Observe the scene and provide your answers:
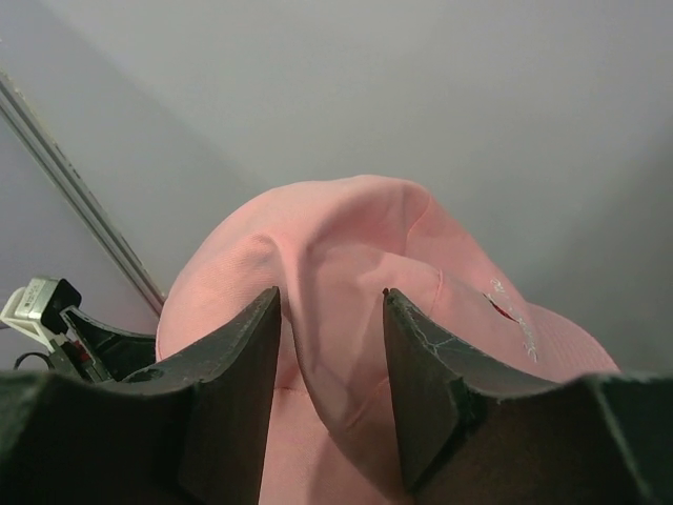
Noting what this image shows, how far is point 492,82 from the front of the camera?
39.3 cm

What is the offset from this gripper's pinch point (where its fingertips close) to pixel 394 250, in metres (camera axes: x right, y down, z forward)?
(0.027, -0.018, 0.029)

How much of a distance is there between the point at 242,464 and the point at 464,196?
0.444 meters

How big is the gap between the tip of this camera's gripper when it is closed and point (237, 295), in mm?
34

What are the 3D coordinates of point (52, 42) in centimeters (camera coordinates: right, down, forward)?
(-39.6, -29.4, 56.6)

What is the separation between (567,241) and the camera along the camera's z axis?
0.474m

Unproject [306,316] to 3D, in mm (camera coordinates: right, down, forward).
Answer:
(-10, 20, 134)

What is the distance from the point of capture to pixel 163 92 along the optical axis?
547 millimetres

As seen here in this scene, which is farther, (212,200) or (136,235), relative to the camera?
(136,235)

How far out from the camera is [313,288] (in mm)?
140

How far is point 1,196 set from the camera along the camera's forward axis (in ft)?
2.184

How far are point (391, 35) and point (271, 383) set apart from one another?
1.248 feet

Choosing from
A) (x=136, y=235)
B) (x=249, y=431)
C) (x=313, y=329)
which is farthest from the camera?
(x=136, y=235)

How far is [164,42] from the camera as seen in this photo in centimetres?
49.8

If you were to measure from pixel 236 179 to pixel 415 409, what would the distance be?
1.813 feet

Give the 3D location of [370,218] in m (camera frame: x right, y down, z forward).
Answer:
(0.014, -0.015, 0.168)

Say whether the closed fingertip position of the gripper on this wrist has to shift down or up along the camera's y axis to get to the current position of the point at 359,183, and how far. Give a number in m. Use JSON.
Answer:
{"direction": "up", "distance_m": 0.046}

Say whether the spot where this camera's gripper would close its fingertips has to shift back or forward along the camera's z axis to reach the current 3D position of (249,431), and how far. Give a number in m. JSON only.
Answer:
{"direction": "back", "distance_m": 0.055}

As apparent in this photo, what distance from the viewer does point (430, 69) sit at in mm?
406

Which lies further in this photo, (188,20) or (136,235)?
(136,235)

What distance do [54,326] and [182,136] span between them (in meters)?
0.346

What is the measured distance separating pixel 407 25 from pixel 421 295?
0.334 m

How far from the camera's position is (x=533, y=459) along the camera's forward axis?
4.6 cm

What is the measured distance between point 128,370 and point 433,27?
1.287 ft

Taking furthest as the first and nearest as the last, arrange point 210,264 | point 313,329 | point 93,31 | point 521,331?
1. point 93,31
2. point 521,331
3. point 210,264
4. point 313,329

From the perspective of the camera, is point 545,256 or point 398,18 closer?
point 398,18

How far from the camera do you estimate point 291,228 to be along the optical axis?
14.6 centimetres
